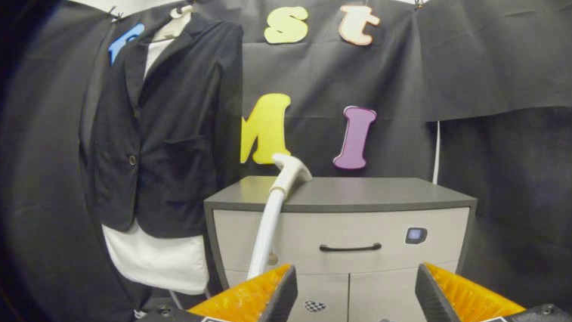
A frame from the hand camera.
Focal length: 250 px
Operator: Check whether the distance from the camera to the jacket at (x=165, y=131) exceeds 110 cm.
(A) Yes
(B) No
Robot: (B)
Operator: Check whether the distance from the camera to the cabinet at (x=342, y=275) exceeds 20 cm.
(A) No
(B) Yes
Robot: (B)
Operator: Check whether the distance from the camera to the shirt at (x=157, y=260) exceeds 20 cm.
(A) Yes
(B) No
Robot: (A)
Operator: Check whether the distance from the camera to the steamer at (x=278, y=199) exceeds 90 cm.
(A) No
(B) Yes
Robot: (A)
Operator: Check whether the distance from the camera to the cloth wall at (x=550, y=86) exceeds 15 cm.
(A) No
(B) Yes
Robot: (B)
